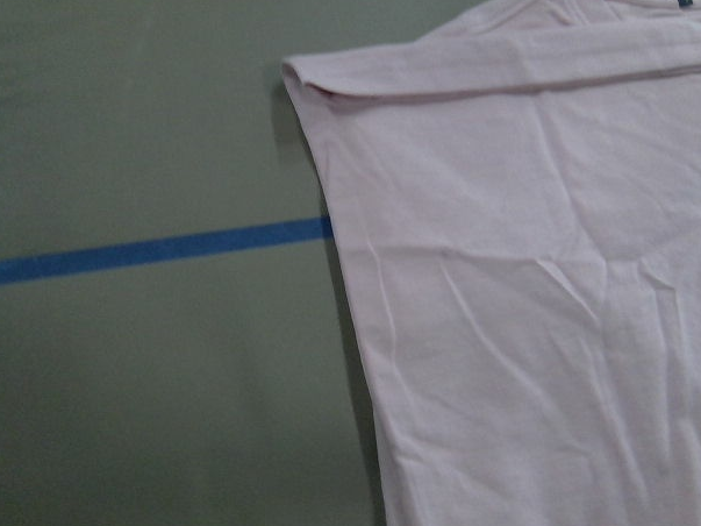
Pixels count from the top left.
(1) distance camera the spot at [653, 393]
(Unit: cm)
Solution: Around 21.4 centimetres
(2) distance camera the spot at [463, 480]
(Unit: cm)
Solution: Around 19.8 centimetres
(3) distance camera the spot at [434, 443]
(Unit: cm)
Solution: Around 20.0 centimetres
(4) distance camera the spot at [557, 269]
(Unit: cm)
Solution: Around 22.6 centimetres
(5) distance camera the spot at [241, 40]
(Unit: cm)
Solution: Around 24.5 centimetres
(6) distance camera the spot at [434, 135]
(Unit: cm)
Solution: Around 23.8 centimetres
